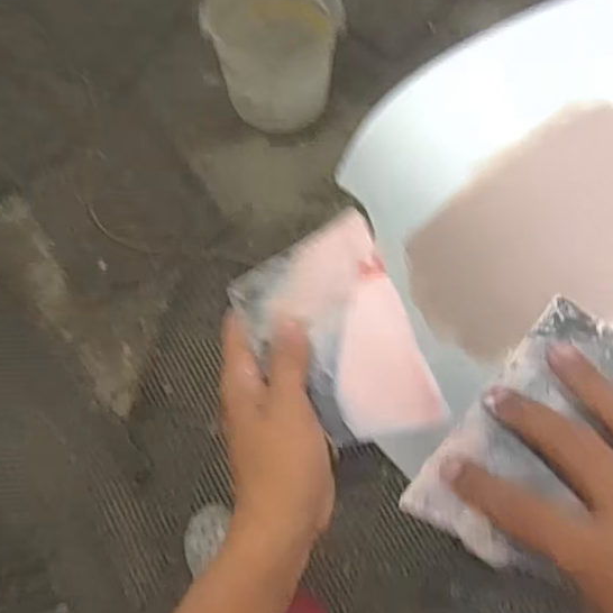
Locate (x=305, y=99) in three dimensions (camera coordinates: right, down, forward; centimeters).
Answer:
(0.2, -53.4, 175.8)

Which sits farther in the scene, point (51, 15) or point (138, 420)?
point (51, 15)

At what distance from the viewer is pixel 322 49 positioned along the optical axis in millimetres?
1720

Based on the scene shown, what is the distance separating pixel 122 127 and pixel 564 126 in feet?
4.78

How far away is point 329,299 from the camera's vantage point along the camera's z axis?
0.43 meters

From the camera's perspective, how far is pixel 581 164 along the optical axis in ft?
2.04

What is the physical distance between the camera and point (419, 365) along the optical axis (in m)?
0.41

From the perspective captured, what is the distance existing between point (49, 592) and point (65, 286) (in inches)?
27.78

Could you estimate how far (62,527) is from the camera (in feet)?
4.69

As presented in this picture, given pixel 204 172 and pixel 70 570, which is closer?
pixel 70 570

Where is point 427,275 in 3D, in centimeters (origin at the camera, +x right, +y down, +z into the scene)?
(13.8, -3.4, 75.5)

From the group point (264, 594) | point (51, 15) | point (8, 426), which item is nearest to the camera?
point (264, 594)

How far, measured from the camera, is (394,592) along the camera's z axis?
137.3 cm

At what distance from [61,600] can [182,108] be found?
124.8 centimetres

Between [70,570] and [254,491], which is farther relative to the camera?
[70,570]

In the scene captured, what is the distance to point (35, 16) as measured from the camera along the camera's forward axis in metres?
1.96

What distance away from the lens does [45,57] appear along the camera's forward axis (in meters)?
1.90

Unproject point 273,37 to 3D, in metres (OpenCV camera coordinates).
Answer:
(-0.080, -0.674, 1.719)

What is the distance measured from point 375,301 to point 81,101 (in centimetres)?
167.3

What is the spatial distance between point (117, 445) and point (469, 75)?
3.802 feet

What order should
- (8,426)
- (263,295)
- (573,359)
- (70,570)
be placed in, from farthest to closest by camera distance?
(8,426) → (70,570) → (263,295) → (573,359)

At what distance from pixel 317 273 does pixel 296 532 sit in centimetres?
16.2

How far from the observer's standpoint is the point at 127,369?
5.272ft
